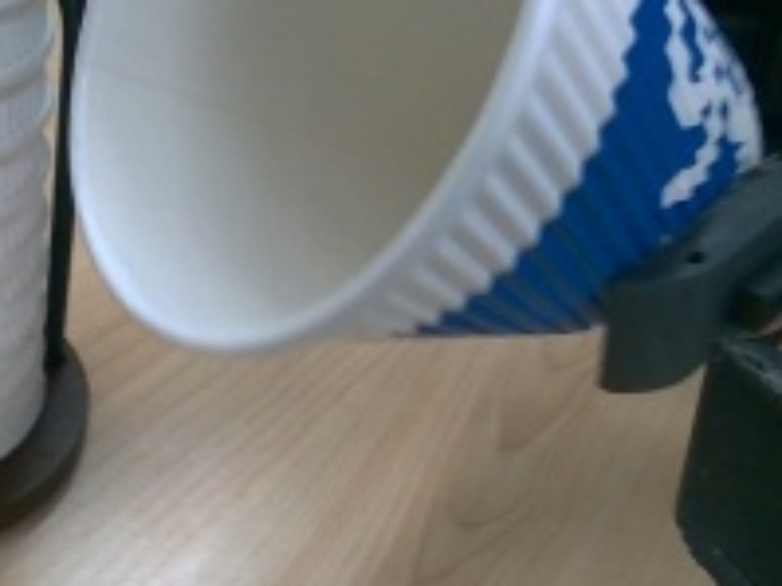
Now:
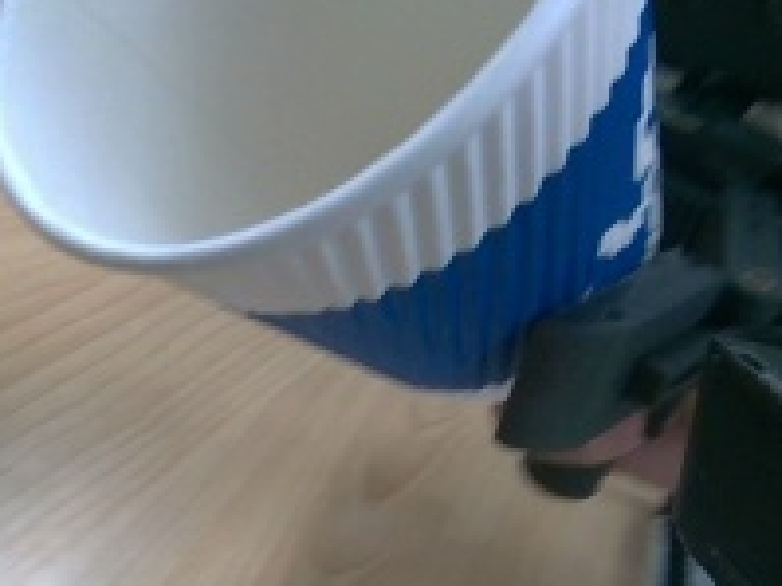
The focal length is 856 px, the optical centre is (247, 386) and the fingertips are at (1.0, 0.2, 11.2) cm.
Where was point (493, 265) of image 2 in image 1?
[564, 246]
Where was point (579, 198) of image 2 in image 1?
[633, 161]
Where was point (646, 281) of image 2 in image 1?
[734, 205]
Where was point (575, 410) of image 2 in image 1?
[671, 355]
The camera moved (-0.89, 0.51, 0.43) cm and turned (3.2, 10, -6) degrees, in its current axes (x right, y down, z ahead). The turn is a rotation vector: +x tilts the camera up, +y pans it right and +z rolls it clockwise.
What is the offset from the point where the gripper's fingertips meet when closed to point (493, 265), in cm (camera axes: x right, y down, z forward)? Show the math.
Same point in image 1: (564, 246)
Lens distortion: small
Without the rotation = (564, 246) rotated by (-3.2, -10, 6) degrees = (411, 325)
Shift in x = 411 - 493 = -82 px
Pixels from centre = 411 - 247 = 164 px
Depth = (focal length · move right - pixels from centre · move ahead) / shift = (856 · (-0.89) - 164 · 0.43) / (-82) = (-761.84 - 70.52) / (-82) = -832.36 / (-82) = 10.2 cm
Right of the camera = (x - centre x) · depth / focal length = (493 - 247) · 10.2 / 856 = 2.9 cm
Down from the camera = (y - centre y) · depth / focal length = (265 - 386) · 10.2 / 856 = -1.4 cm
Offset = (right, down, depth) - fingertips = (2.9, -1.4, 10.2) - (1.0, 0.2, 11.2) = (1.9, -1.6, -1.0) cm
Between the fingers? no
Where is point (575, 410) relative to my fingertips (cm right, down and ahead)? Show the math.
Same point in image 1: (671, 355)
Lens distortion: small
Without the rotation = (671, 355) rotated by (-3.2, -10, 6) degrees = (497, 437)
Shift in x = 497 - 575 = -78 px
Pixels from centre = 497 - 247 = 250 px
Depth = (focal length · move right - pixels from centre · move ahead) / shift = (856 · (-0.89) - 250 · 0.43) / (-78) = (-761.84 - 107.5) / (-78) = -869.34 / (-78) = 11.1 cm
Right of the camera = (x - centre x) · depth / focal length = (575 - 247) · 11.1 / 856 = 4.3 cm
Down from the camera = (y - centre y) · depth / focal length = (410 - 386) · 11.1 / 856 = 0.3 cm
Offset = (right, down, depth) - fingertips = (4.3, 0.3, 11.1) - (1.0, 0.2, 11.2) = (3.3, 0.1, -0.1) cm
Between the fingers? maybe
